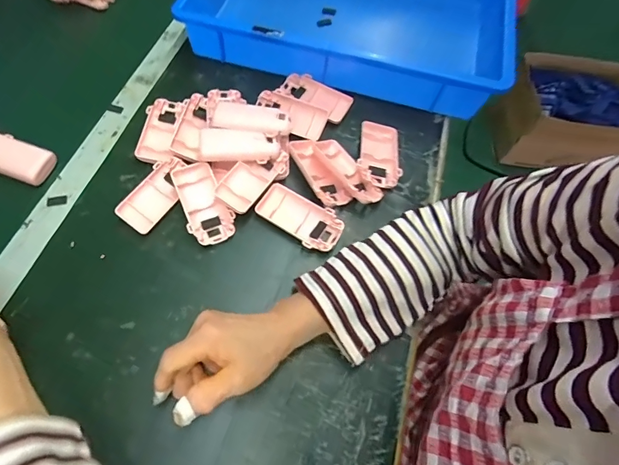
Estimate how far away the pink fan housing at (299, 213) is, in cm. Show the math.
Edge pixels: (264, 193), (337, 243)
Actual size ≈ 10.1 cm
Apparent size = √((337 − 264)² + (243 − 193)²) = 88 px
Focal length ≈ 380 px
Depth = focal length × actual size ÷ apparent size = 380 × 10.1 ÷ 88 = 43.6 cm
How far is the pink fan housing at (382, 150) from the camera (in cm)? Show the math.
Edge pixels: (379, 123), (379, 187)
Actual size ≈ 7.9 cm
Apparent size = 187 − 123 = 64 px
Depth = focal length × actual size ÷ apparent size = 380 × 7.9 ÷ 64 = 46.9 cm
